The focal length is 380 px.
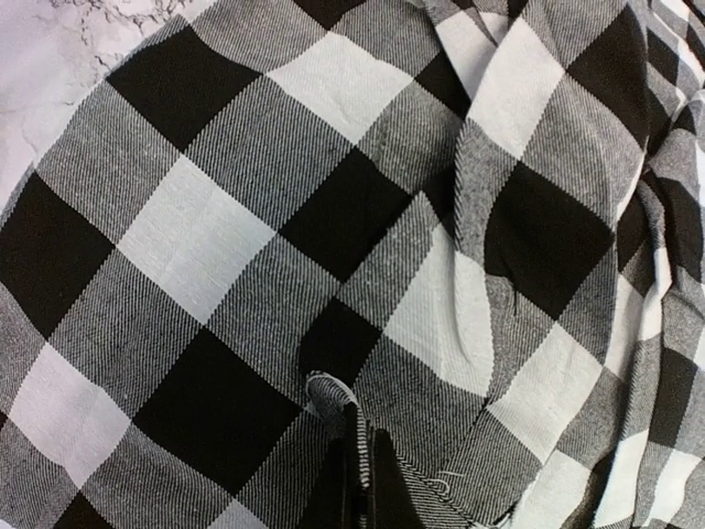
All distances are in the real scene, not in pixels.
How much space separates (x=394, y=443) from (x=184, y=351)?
0.222ft

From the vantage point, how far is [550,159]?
9.8 cm

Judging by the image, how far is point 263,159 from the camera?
11.3 cm

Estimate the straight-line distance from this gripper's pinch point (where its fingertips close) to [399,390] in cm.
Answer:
2.3

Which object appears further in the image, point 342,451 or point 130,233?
point 130,233

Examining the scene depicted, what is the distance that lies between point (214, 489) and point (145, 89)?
0.415 ft

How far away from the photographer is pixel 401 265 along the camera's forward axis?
10.1 cm

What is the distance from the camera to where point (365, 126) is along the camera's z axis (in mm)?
119

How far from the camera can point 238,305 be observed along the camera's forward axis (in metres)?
0.11

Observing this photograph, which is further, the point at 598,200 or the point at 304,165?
the point at 304,165

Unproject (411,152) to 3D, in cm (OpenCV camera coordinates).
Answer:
(2.2, -3.6, 12.0)

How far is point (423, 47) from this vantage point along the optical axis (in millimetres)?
128

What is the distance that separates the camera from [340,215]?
0.12m

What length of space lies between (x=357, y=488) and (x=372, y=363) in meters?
0.04

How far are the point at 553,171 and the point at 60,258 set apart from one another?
0.15 metres

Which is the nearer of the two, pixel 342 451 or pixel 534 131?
pixel 342 451

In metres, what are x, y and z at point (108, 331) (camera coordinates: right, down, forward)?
(-0.072, 0.022, 0.101)

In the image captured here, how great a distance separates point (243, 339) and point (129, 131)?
0.07m

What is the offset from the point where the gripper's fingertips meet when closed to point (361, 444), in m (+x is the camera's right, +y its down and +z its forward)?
(0.003, -0.010, -0.013)

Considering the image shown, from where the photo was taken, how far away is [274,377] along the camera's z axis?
10.8cm

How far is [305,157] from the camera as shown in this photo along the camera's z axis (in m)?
0.12

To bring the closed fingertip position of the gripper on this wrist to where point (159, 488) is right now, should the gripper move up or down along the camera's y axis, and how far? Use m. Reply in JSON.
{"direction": "down", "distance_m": 0.018}

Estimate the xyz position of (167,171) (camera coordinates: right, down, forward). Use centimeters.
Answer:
(-5.4, -2.8, 10.6)

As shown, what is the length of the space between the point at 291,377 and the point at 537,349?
0.08m

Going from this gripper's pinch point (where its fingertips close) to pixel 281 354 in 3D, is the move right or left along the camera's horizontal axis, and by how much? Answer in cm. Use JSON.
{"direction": "left", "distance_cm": 1.9}
